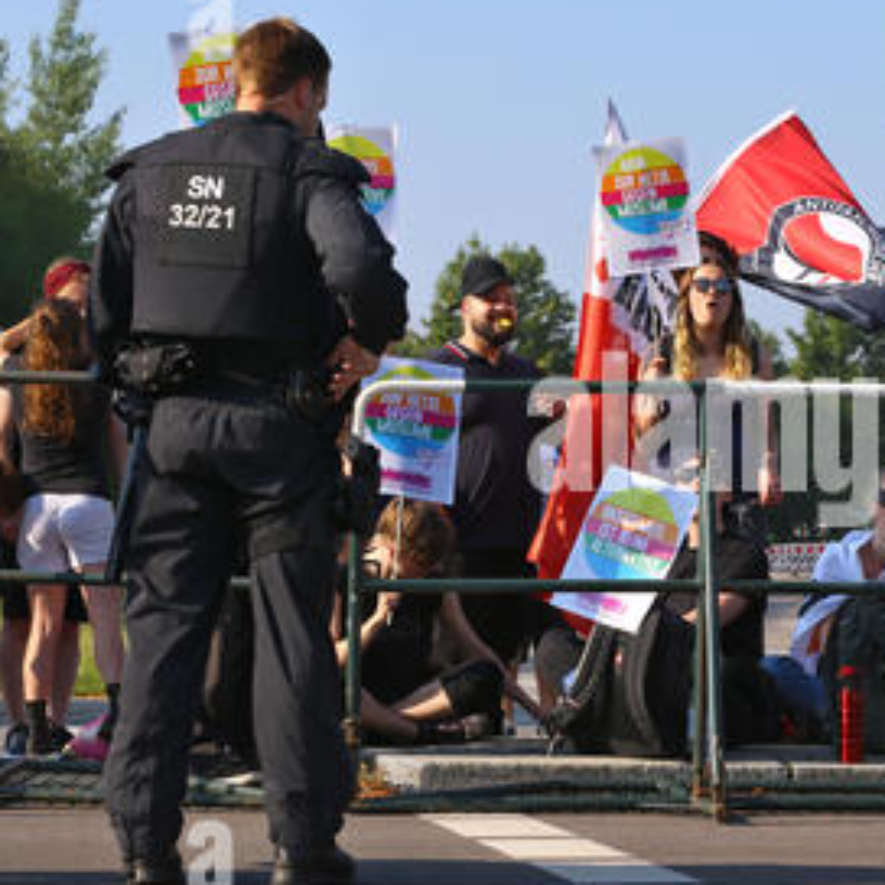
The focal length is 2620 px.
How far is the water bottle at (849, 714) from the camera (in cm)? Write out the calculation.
Endpoints: (850, 665), (851, 764)
Real size: about 34.6 cm
Size in pixels = sqrt((851 - 850)^2 + (764 - 665)^2) = 99 px
Distance from the camera = focal length * real size / size in pixels = 2620 * 34.6 / 99 = 915.7 cm
